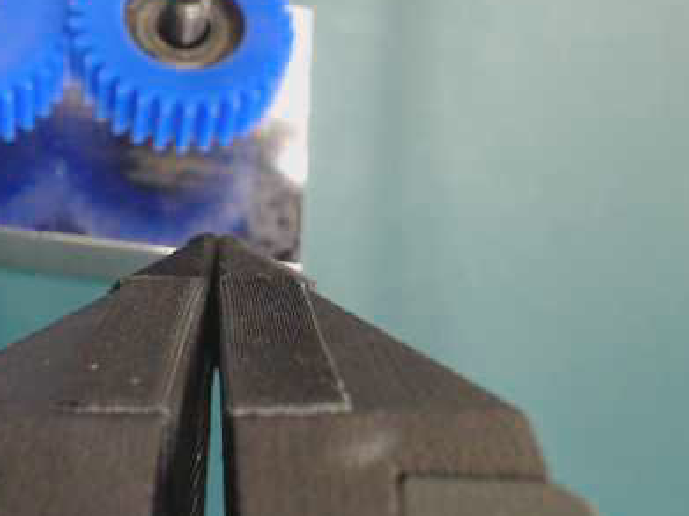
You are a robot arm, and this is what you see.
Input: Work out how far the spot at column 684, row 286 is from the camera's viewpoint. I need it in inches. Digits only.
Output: 14.7
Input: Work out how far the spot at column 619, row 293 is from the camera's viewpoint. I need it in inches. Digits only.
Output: 14.4
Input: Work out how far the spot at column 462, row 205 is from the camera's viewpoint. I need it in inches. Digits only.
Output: 14.5
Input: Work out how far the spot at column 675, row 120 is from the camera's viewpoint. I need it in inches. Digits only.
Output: 16.0
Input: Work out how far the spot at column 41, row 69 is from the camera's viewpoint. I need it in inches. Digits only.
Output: 11.0
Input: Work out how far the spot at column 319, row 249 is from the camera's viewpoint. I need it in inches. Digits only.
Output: 13.7
